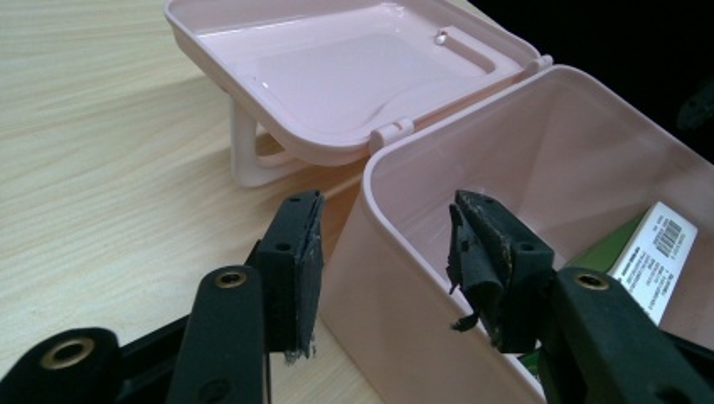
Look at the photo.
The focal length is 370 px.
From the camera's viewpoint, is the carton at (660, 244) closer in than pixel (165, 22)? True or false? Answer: True.
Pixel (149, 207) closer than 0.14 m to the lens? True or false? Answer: False.
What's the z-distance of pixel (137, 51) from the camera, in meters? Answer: 0.324 m.
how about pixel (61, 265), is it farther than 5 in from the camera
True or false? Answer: True.
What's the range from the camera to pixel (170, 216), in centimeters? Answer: 24.5 cm.
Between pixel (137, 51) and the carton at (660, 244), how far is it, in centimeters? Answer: 42.5 cm.
